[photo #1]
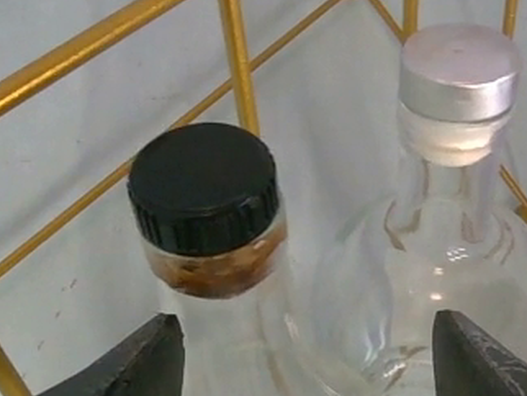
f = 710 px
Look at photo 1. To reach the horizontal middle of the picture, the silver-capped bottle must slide left.
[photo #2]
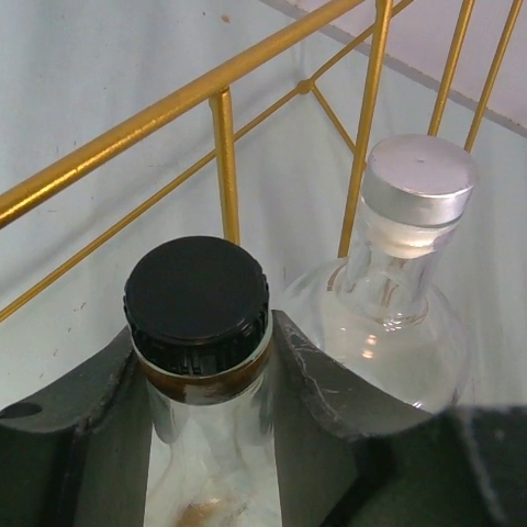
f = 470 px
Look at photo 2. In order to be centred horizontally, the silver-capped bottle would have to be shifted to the left.
